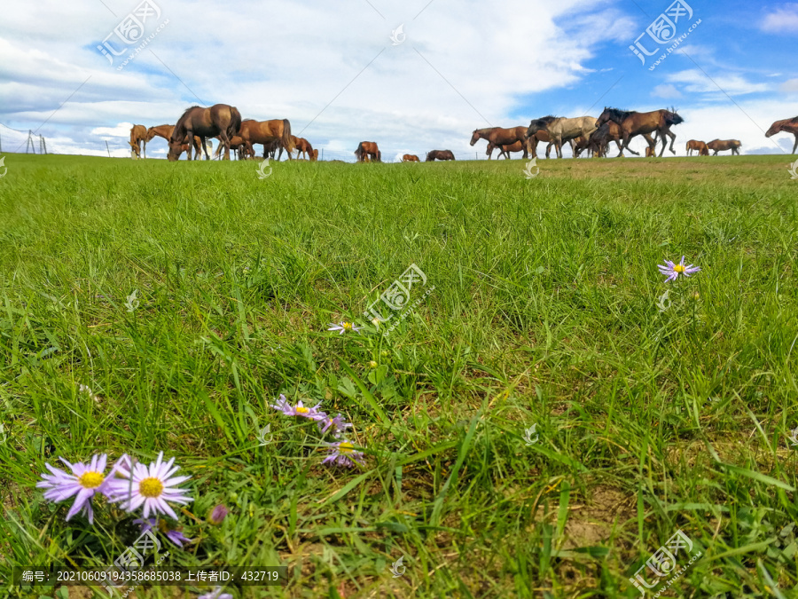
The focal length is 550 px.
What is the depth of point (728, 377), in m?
0.38
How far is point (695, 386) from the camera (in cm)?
38.0
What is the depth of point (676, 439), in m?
0.35
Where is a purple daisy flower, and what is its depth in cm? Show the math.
Position in the image: (149, 487)
Edge pixels: (112, 484), (185, 491)
Apparent size = sqrt((185 - 112)^2 + (491 - 484)^2) = 73 px
Physical size ≈ 3.8 cm
Distance = focal length * physical size / apparent size = 550 * 3.8 / 73 = 28.6 cm
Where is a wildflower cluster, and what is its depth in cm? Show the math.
Position in the image: (121, 489)
Edge pixels: (42, 476), (192, 500)
Apparent size = sqrt((192 - 42)^2 + (500 - 476)^2) = 152 px
Physical size ≈ 7.8 cm
Distance = focal length * physical size / apparent size = 550 * 7.8 / 152 = 28.2 cm
